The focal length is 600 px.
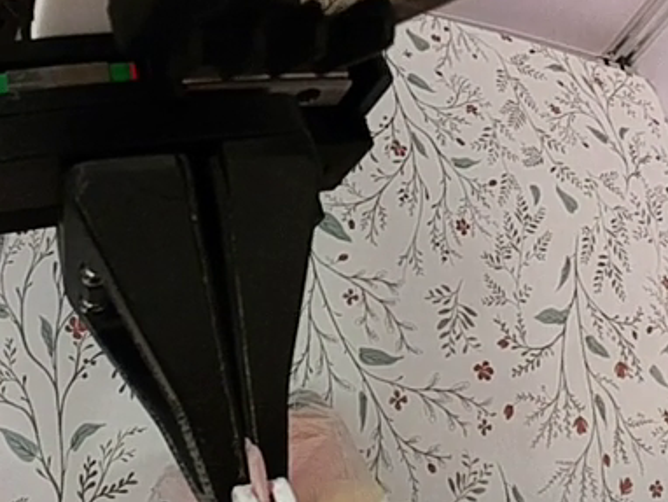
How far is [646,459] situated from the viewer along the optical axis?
472 millimetres

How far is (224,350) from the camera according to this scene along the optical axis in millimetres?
104

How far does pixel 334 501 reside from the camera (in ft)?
1.251

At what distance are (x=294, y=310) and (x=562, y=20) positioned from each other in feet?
2.449

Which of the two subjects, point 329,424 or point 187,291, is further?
point 329,424

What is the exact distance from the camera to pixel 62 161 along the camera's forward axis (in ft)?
0.304

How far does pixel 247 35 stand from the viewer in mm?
67

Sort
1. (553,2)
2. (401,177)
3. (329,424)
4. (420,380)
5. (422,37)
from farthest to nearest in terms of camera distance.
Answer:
(553,2)
(422,37)
(401,177)
(420,380)
(329,424)

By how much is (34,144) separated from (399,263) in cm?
40.9

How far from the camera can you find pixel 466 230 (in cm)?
51.7

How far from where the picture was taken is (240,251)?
0.104 m

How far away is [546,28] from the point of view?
2.363ft

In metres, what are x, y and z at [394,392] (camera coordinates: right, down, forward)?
(0.046, 0.106, 0.437)

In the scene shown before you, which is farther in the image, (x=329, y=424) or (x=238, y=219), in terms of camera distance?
(x=329, y=424)

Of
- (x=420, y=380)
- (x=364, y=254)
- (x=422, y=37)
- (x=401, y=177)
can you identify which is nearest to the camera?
(x=420, y=380)

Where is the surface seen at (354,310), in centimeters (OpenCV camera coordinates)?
(1.6, 4.5, 45.6)

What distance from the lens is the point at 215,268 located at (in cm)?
10.5

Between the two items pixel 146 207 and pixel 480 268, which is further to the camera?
pixel 480 268

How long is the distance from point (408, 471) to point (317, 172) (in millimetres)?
355

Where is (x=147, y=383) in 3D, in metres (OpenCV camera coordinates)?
(-0.040, 0.030, 0.124)

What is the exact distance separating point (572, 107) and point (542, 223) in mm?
175

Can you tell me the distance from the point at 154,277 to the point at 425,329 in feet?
1.269
